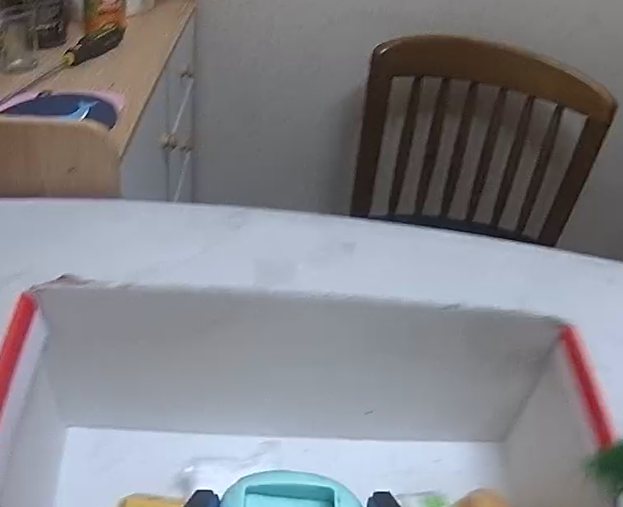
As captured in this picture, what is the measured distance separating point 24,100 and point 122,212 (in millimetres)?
235

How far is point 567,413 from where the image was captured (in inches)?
11.21

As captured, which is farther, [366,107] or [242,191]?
[242,191]

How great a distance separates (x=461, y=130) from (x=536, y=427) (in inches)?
33.33

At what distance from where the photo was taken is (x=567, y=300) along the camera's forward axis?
49.7 centimetres

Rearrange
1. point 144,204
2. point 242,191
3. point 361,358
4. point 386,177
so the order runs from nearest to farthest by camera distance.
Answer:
point 361,358 < point 144,204 < point 386,177 < point 242,191

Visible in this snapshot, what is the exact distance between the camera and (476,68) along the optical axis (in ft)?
3.268

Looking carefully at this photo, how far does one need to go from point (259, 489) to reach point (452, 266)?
1.285 feet

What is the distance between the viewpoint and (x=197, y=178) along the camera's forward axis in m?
1.234

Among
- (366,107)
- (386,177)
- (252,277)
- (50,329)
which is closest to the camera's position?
(50,329)

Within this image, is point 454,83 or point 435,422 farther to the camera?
point 454,83

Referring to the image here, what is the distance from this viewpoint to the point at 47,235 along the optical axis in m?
0.478

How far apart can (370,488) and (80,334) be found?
0.181m

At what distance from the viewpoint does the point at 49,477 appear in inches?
11.41

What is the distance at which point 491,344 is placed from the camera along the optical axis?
0.311m

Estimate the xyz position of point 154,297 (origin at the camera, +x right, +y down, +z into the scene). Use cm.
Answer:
(-7.5, 2.0, 28.6)

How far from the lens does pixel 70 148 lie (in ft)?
1.668

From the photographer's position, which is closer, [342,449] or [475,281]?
[342,449]

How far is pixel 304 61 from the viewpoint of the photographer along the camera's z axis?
1093 millimetres

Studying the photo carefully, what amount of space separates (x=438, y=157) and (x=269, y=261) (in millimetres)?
730

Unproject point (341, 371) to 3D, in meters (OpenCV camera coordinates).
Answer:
(0.016, 0.062, 0.321)

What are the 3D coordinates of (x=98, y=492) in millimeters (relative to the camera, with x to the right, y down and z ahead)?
(-118, 129, 304)

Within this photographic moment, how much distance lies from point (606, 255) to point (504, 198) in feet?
1.414
